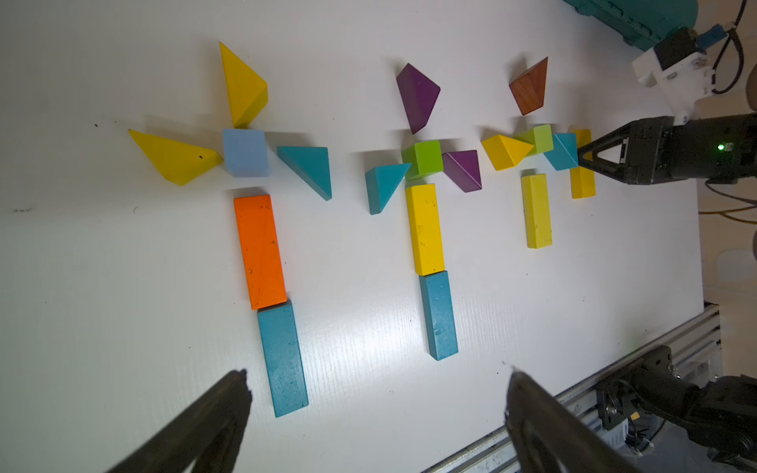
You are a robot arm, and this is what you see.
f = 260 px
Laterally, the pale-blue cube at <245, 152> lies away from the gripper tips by ten centimetres to the left.
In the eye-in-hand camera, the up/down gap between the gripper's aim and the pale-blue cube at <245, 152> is five centimetres up.
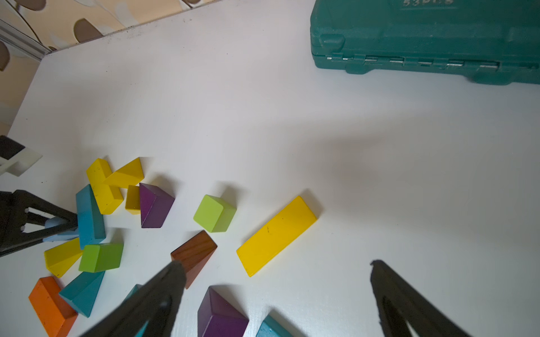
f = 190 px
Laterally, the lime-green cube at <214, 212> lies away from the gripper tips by seven centimetres to the left.
